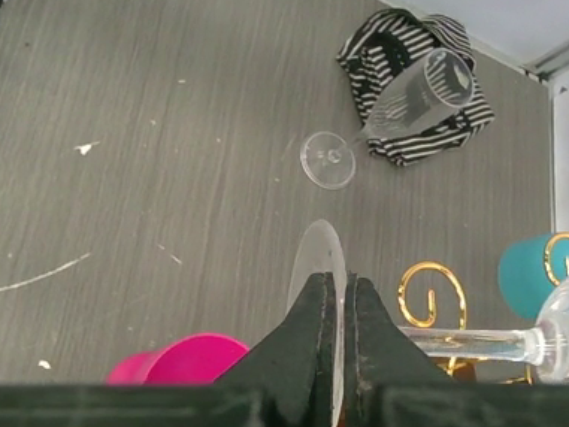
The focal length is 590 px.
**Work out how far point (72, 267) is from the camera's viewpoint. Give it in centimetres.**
51.9 cm.

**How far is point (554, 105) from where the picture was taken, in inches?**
34.3 in.

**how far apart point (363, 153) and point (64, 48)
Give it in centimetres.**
32.7 cm.

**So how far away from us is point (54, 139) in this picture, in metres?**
0.540 m.

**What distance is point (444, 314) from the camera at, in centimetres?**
67.0 cm.

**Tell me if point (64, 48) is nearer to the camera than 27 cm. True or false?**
False.

